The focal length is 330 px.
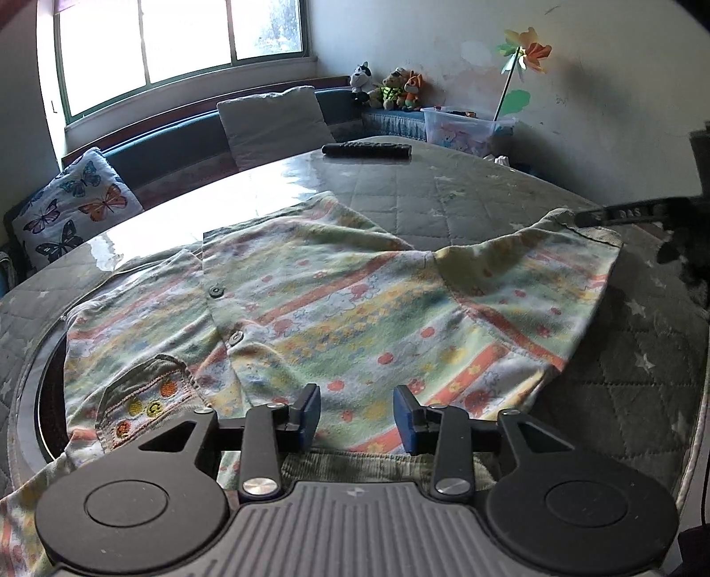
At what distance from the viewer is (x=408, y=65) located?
164.1cm

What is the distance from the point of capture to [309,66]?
2.23 metres

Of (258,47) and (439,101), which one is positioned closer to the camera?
(439,101)

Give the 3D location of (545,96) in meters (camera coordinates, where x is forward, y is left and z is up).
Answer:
(1.128, -0.887, 1.024)

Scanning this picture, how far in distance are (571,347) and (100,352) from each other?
0.37m

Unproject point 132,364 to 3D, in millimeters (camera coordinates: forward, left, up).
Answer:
(204, 168, -39)

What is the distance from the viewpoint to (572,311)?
22.0cm

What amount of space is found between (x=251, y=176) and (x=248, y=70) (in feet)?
7.56

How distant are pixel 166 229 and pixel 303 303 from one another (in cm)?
28.4

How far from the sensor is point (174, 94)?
5.703ft

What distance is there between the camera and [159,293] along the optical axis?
277 millimetres

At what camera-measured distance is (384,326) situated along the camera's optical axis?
21.8 cm

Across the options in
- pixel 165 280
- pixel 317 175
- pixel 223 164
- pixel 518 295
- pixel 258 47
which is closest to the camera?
pixel 518 295

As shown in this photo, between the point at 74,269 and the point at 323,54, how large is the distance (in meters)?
2.73

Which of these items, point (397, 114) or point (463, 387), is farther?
point (397, 114)

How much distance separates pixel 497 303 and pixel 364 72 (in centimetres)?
227.6

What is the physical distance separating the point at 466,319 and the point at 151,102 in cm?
259.4

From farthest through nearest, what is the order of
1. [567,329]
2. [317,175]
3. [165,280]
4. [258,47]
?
[258,47] → [317,175] → [165,280] → [567,329]

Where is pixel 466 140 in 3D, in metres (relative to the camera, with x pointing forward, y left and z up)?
(1.366, -0.519, 0.820)

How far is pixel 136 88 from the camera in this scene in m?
1.60

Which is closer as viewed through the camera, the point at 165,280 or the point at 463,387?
the point at 463,387

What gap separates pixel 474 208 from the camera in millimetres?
370

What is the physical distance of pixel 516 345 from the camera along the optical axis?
0.20 metres
